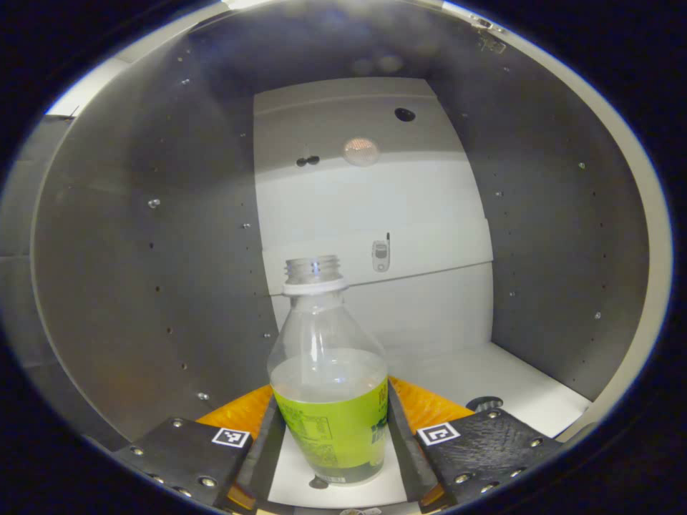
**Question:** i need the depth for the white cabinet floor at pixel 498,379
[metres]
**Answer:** 0.227

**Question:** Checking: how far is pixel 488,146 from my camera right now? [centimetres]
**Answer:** 26.3

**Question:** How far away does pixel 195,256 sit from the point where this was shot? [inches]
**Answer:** 6.6

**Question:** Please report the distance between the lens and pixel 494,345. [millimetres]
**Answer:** 325

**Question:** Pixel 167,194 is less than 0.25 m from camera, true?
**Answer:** yes

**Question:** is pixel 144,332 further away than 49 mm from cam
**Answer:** yes

